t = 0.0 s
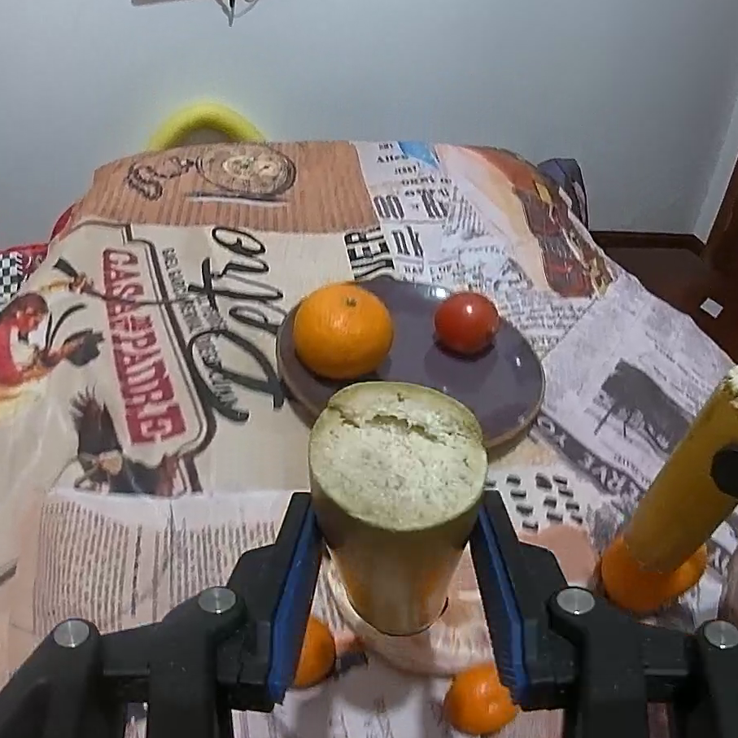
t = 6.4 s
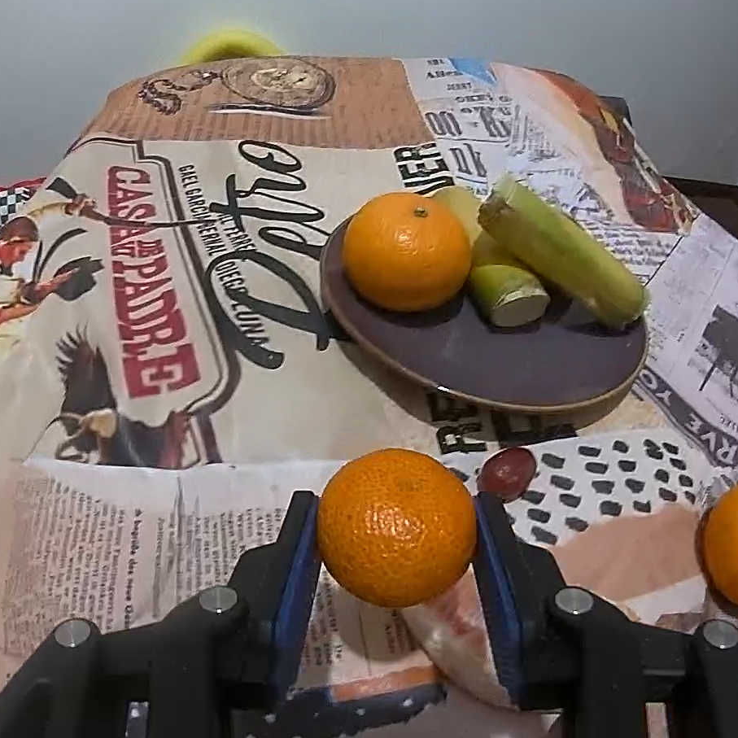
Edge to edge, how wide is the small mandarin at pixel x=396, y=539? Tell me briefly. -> I'd put it at 3cm.
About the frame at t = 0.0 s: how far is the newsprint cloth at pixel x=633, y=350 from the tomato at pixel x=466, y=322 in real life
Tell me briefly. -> Straight line: 17cm.
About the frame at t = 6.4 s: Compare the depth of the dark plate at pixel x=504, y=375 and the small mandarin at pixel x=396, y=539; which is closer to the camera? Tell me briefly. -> The small mandarin sits closer.
